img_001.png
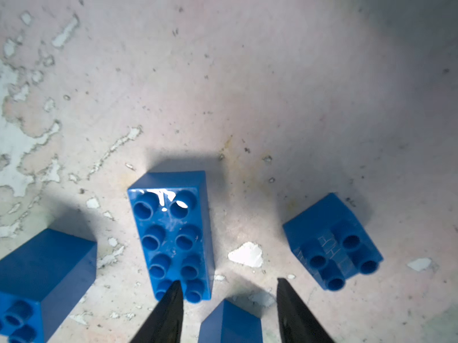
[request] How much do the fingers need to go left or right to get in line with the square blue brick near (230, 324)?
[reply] right: 3 mm
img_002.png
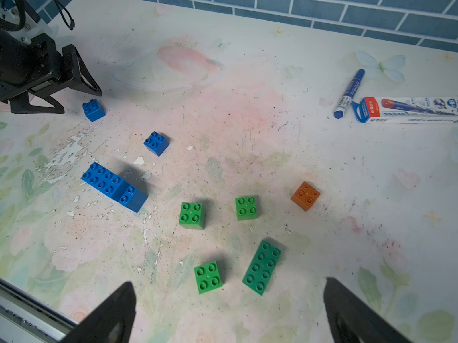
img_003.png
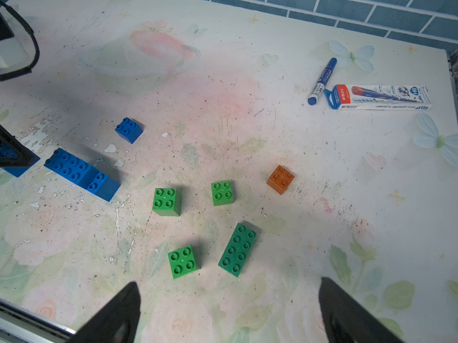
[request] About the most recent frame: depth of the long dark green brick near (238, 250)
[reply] 274 mm
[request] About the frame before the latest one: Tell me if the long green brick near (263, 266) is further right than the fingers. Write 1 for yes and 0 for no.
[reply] 1
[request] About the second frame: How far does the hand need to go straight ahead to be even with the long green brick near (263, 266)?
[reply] 129 mm
